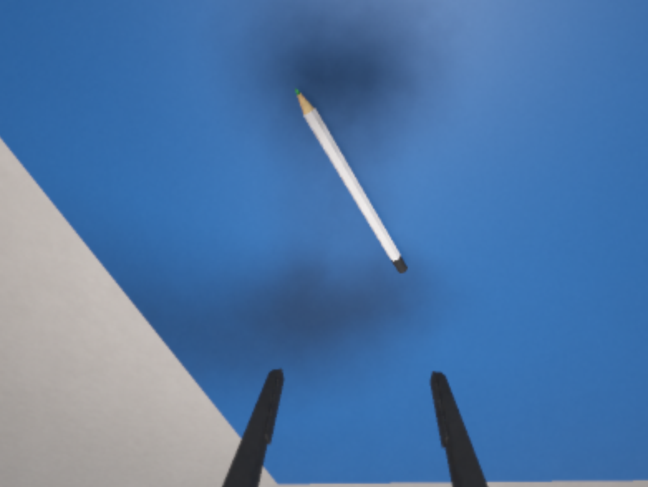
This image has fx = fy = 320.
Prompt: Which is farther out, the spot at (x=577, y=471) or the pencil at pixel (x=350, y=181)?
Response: the spot at (x=577, y=471)

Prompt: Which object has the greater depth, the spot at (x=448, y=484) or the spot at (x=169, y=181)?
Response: the spot at (x=448, y=484)

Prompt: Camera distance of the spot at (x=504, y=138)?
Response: 16.2 cm

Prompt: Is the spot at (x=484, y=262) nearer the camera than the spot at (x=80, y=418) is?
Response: yes

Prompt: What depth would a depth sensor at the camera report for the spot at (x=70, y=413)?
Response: 203.5 cm

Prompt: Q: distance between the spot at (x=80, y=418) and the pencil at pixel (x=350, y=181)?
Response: 264.7 cm

